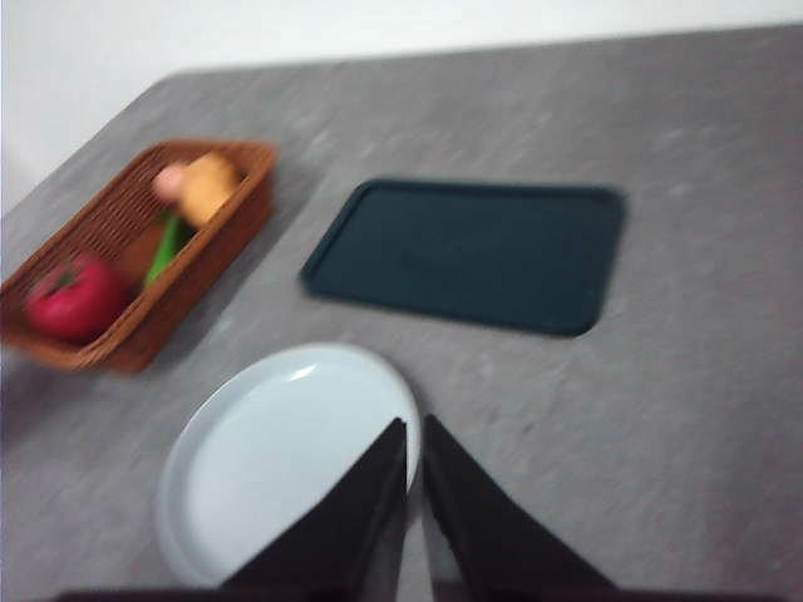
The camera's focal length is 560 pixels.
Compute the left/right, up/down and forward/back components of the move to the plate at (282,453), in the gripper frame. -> Left 0.092 metres, then down 0.177 metres, then forward 0.233 metres
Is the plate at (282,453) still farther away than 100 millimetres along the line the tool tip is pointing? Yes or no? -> Yes
